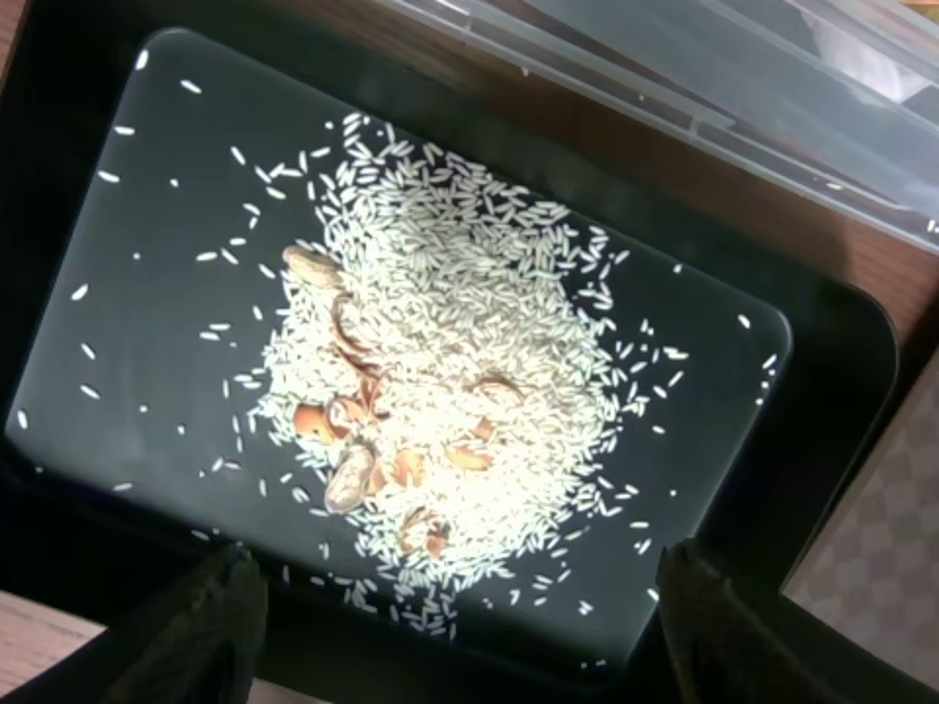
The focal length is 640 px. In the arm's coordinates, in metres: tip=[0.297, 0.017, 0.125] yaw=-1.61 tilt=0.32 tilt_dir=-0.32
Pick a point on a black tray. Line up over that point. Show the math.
Black tray: at (83, 558)
Going straight down, the gripper lands at: (418, 396)
Gap right in the image ≈ -0.113 m
Gap up in the image ≈ -0.052 m
Image right, in the arm's axes = (cos(yaw), sin(yaw)) = (cos(-1.61), sin(-1.61)) = (-0.039, -0.999)
Image up, in the arm's axes = (-sin(yaw), cos(yaw)) = (0.999, -0.039)
Move = gap right · image right + gap up · image up = -0.113 · (-0.039, -0.999) + (-0.052) · (0.999, -0.039) = (-0.048, 0.115) m
Target = tip + move = (0.297, 0.017) + (-0.048, 0.115) = (0.249, 0.132) m
Distance to move = √((-0.048)² + 0.115²) = 0.125 m
Already lined up (within 0.02 m)? 0.125 ≥ 0.02, so no
